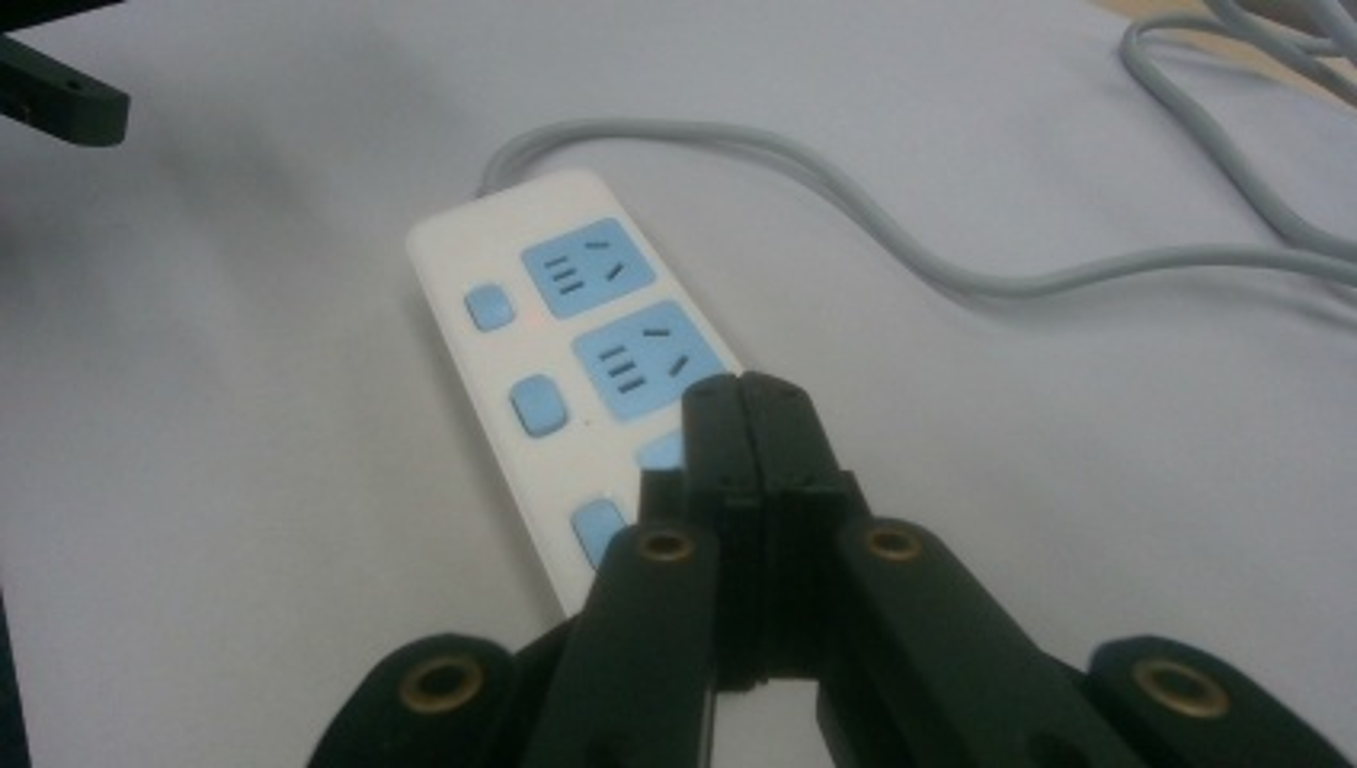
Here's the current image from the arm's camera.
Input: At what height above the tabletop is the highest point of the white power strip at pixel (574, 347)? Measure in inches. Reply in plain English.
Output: It reaches 1.2 inches.
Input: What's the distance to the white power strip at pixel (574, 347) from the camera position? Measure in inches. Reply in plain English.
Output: Depth: 7.8 inches.
